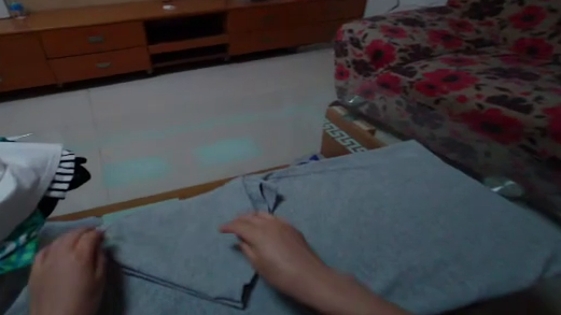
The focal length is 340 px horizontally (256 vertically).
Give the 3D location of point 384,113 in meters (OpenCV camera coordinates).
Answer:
(0.386, -0.225, 1.341)

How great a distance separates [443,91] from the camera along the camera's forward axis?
106.9 centimetres

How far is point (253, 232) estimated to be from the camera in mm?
426

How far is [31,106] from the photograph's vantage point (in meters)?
1.660

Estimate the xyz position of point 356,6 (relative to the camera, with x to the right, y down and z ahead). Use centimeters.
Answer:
(56.4, -140.1, 221.2)

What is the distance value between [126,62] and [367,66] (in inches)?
49.78

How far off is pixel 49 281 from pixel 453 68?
1.211 metres

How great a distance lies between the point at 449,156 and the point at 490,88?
1.174 feet

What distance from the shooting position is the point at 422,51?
1.236 metres

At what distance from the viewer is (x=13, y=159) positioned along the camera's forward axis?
496mm

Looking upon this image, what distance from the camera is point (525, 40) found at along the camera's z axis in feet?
4.267

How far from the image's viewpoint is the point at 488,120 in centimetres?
101.2

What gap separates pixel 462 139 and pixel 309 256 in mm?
893

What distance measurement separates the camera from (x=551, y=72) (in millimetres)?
1134

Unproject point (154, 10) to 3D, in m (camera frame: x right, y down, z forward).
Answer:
(-0.711, -1.103, 1.649)

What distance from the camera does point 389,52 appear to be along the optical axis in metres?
1.155
